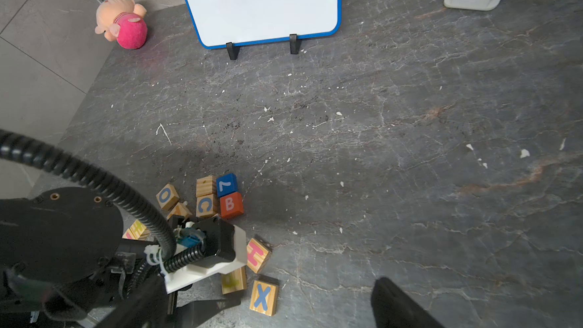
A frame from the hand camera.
Input: Robot, how far are your fingertips from the wooden block at (265, 290), in millimeters?
Output: 201
